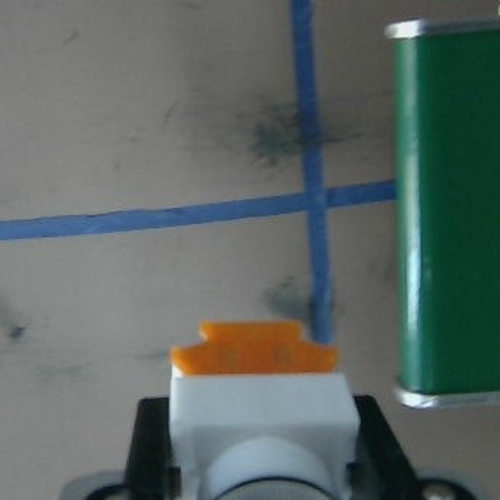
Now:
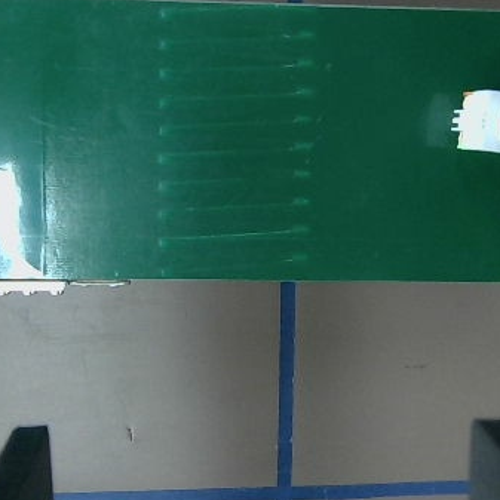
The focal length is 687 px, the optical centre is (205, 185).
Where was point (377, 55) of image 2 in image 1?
out of view
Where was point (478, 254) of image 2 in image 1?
out of view
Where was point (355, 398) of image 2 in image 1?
out of view
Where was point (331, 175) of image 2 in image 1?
out of view
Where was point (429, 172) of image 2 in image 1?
out of view
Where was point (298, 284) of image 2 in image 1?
out of view
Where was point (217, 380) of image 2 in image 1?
out of view
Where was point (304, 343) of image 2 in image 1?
out of view
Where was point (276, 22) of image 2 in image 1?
out of view
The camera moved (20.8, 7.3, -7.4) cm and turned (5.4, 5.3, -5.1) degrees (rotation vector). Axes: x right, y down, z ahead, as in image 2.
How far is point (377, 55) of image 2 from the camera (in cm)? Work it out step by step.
Match in image 1: out of view, so can't triangulate
Estimated depth: about 37.0 cm
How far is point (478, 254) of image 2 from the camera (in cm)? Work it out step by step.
Match in image 1: out of view, so can't triangulate
Estimated depth: about 38.3 cm
